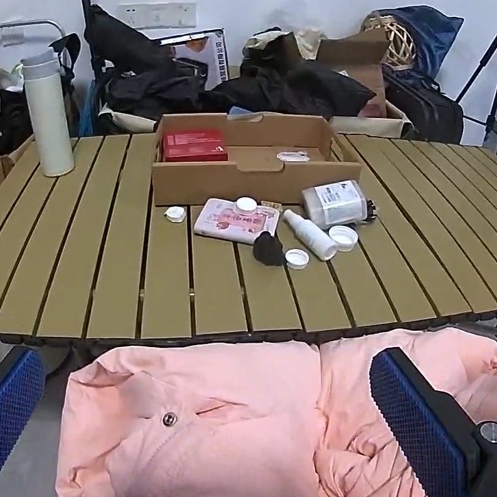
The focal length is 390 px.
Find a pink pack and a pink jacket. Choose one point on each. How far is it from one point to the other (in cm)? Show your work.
Pink pack: at (234, 219), depth ≈ 51.2 cm
Pink jacket: at (240, 441), depth ≈ 25.7 cm
Gap in the image plane ≈ 17.5 cm
Depth gap = 51.2 - 25.7 = 25.5 cm
Total distance = √(gap in the image plane² + depth gap²) = √(17.5² + 25.5²) = 30.9 cm
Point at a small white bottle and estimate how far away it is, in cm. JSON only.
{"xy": [310, 234], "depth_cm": 48.4}
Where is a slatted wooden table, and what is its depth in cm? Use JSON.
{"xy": [96, 272], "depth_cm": 46.4}
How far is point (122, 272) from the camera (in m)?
0.459
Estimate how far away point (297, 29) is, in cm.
111.5
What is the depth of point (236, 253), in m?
0.487
